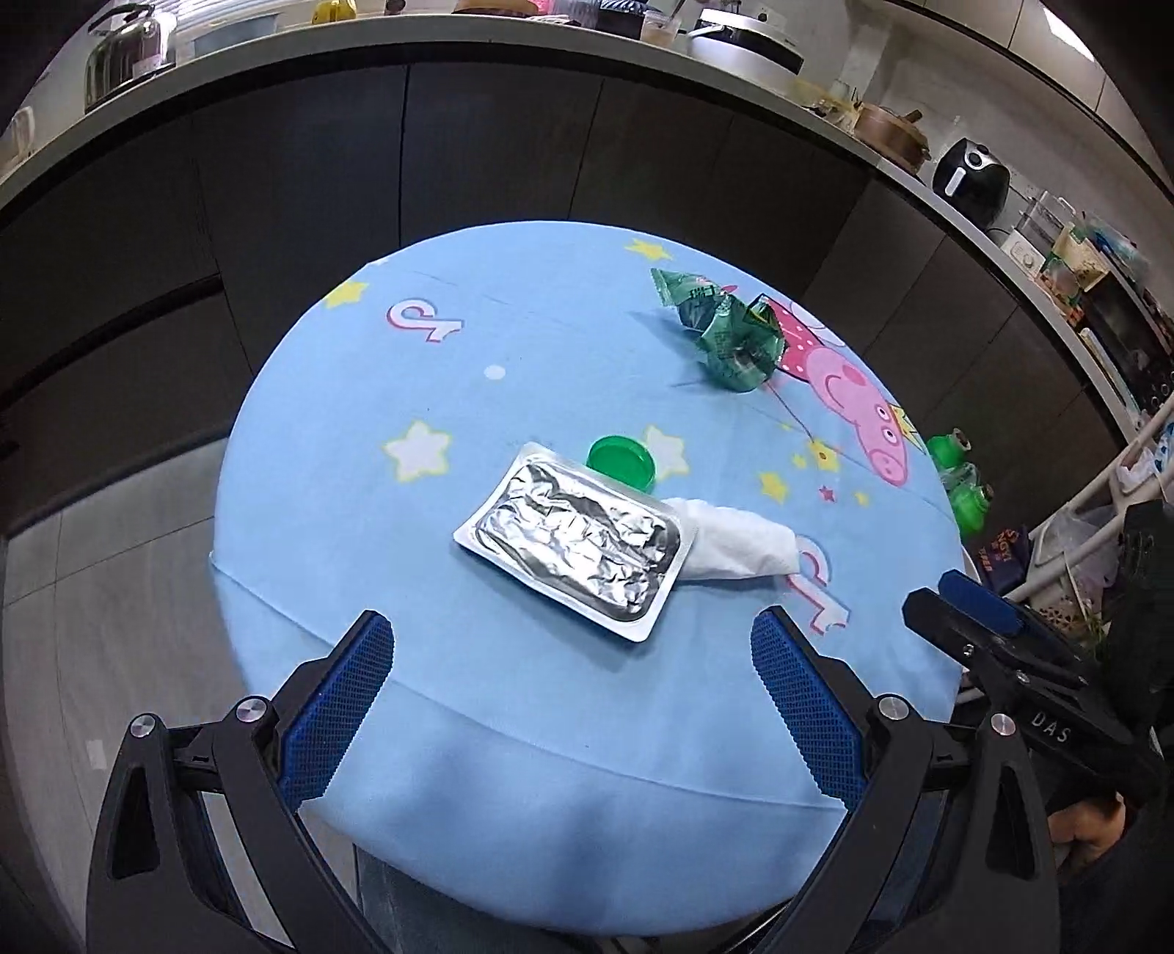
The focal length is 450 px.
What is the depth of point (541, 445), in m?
0.246
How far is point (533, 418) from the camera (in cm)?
25.5
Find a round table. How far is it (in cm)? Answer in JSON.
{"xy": [309, 456], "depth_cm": 21.0}
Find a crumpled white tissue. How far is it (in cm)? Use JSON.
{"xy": [734, 547], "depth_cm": 21.4}
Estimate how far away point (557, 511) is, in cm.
20.9
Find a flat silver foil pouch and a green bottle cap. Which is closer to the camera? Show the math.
Flat silver foil pouch: at (577, 544), depth ≈ 20.0 cm
Green bottle cap: at (621, 461), depth ≈ 24.5 cm
Depths: 20.0 < 24.5
Closer to the camera: flat silver foil pouch
